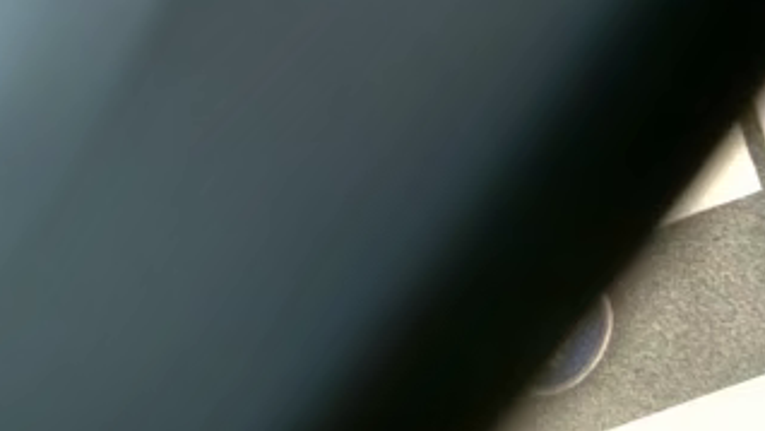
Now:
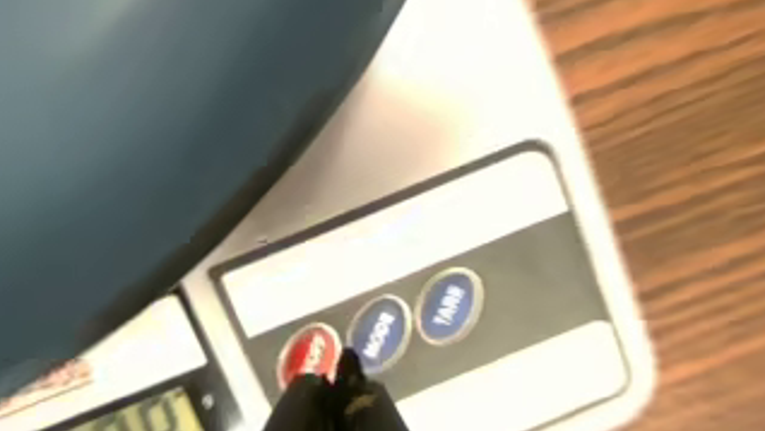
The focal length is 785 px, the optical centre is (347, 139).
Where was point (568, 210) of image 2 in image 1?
out of view
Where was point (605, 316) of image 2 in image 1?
out of view
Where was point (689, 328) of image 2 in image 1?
out of view
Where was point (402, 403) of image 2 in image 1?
out of view
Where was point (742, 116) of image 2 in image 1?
out of view
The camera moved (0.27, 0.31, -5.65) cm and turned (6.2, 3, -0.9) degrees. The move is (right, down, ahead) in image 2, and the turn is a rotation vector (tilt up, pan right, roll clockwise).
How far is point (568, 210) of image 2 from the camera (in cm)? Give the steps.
Match in image 1: out of view, so can't triangulate
Depth by eye ≈ 14.9 cm
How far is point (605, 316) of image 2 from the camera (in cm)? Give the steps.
Match in image 1: out of view, so can't triangulate
Depth by eye ≈ 15.2 cm
